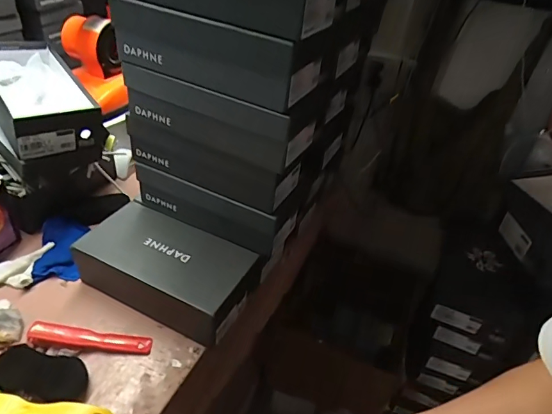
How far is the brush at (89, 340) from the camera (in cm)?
68.9
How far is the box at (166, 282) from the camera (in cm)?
77.5
